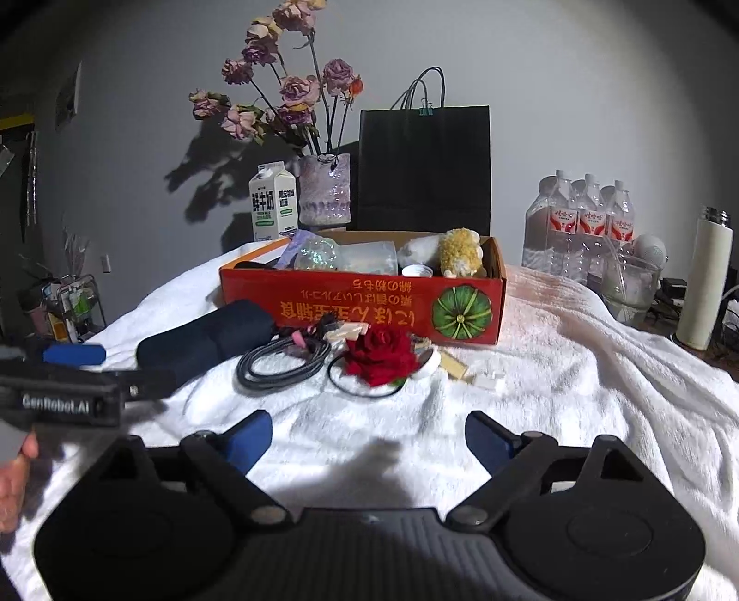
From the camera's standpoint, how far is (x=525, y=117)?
515 millimetres

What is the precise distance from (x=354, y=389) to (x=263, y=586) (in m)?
0.228

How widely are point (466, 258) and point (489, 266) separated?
43mm

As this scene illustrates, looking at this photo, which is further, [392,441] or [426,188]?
[426,188]

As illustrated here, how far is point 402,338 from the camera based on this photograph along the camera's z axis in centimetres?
26.7

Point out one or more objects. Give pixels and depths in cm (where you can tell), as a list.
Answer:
- yellow plush (460, 253): 38.9 cm
- white flask (705, 278)
- open orange box (360, 305): 33.7 cm
- wire rack (69, 305)
- black paper bag (425, 167): 54.7 cm
- milk carton (273, 201): 60.6 cm

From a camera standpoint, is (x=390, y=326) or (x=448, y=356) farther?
(x=390, y=326)

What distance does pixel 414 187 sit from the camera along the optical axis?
567 mm

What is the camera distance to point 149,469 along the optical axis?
61 mm

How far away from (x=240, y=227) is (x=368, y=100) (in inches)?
18.95

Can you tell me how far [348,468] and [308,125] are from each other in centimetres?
57.8

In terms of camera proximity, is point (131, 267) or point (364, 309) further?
point (131, 267)

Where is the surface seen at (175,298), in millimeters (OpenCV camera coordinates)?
(-279, -48, 431)

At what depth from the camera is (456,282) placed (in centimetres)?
29.6

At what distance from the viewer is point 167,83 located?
743 millimetres

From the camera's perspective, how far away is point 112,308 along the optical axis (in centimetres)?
131.8

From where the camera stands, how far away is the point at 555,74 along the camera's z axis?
0.450 m

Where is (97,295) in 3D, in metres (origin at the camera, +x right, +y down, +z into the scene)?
(-1.378, -0.187, 1.320)
